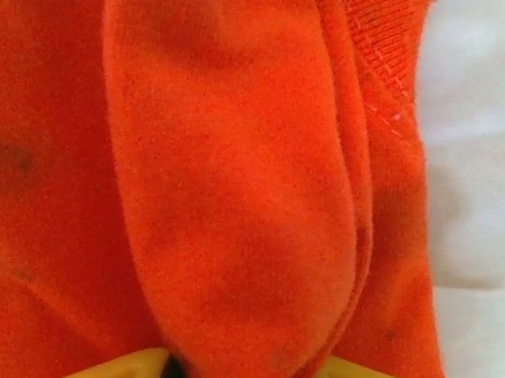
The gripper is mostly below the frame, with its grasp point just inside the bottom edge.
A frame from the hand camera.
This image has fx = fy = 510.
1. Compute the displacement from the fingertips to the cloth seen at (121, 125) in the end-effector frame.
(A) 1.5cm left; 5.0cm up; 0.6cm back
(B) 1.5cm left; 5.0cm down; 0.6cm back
A
